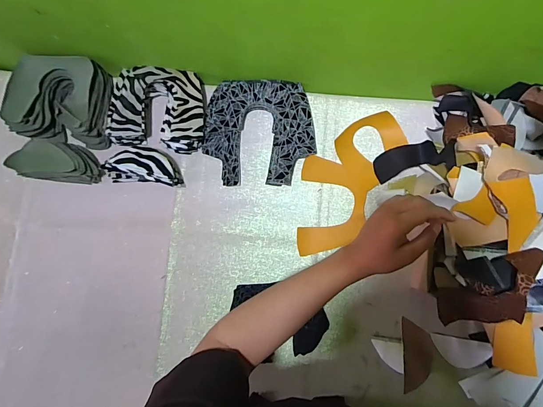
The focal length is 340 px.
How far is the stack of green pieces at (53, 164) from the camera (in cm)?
58.1
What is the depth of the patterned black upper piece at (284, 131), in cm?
60.7
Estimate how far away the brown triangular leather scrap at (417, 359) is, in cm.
55.7
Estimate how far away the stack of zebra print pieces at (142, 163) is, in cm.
58.9
